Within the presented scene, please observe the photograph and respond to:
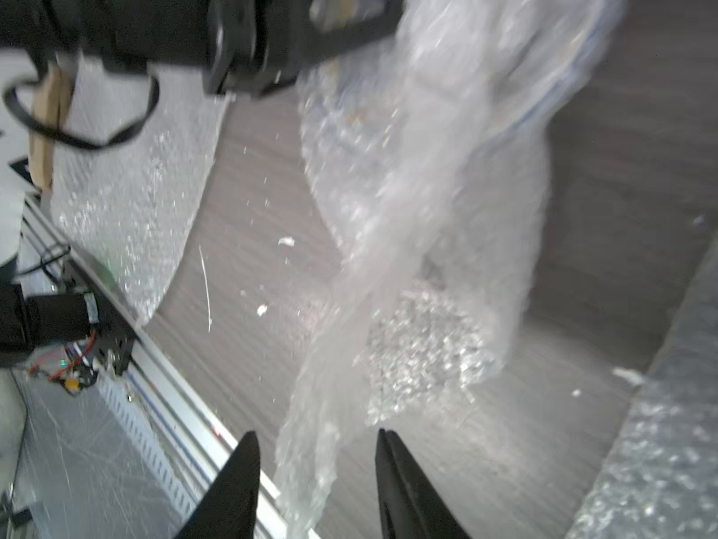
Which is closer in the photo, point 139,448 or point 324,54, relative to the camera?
point 324,54

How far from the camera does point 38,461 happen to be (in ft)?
1.583

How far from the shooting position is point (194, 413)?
0.963 feet

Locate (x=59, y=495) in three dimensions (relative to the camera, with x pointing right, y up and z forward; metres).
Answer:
(-0.488, -0.344, 0.438)

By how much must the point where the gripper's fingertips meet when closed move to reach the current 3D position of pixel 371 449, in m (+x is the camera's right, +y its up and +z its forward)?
(0.017, -0.064, 0.115)

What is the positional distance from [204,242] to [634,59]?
0.311 metres

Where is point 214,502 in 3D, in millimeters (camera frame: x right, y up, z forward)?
(-33, -50, 66)

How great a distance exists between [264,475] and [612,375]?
25.3cm

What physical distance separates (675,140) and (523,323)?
95 mm

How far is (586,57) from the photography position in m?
0.156

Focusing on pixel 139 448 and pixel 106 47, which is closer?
pixel 106 47

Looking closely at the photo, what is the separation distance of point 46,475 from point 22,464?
0.138 m

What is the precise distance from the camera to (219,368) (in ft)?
0.911

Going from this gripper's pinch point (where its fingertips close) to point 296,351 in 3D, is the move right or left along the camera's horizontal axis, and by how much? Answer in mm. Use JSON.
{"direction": "left", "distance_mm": 42}

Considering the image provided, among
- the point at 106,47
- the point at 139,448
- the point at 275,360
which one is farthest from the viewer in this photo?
the point at 139,448

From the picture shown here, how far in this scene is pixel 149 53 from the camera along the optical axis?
0.380ft

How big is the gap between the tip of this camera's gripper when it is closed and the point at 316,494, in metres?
0.169

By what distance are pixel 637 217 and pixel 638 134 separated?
35 millimetres

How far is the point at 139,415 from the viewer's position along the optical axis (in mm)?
334

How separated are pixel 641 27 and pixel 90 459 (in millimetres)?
663

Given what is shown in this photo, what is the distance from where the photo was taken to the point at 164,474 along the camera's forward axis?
314 millimetres

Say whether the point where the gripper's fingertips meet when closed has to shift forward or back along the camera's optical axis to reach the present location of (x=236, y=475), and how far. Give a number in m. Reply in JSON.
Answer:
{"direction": "back", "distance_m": 0.022}

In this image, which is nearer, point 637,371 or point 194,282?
point 637,371

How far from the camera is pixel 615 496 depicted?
6.05 inches

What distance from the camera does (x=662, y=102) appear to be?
0.481 ft

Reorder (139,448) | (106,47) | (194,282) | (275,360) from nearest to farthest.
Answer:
(106,47) < (275,360) < (194,282) < (139,448)

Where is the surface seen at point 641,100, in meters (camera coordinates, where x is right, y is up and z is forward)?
(0.125, 0.070, 0.149)
